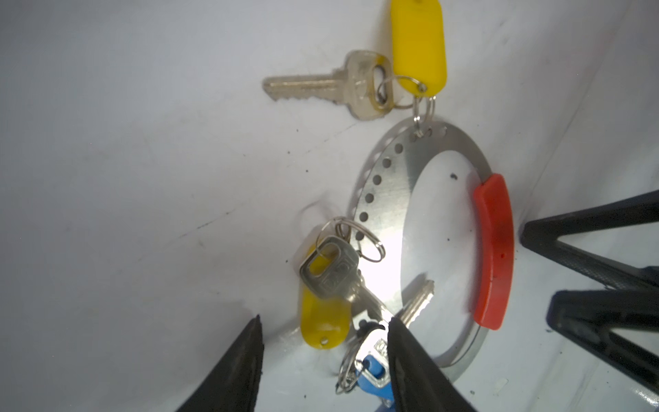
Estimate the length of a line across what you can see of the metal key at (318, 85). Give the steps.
Actual size ≈ 5.4 cm
Edge pixels: (262, 85), (392, 85)
Size in the image = 392 - 262 = 130 px
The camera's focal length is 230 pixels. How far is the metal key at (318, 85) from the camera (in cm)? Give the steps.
Distance = focal length × actual size / size in the image = 230 × 5.4 / 130 = 9.6 cm
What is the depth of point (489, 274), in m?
0.126
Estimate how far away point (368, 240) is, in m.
0.107
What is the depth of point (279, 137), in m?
0.090
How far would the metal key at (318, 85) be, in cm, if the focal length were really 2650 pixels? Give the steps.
Distance = focal length × actual size / size in the image = 2650 × 5.4 / 130 = 110.1 cm
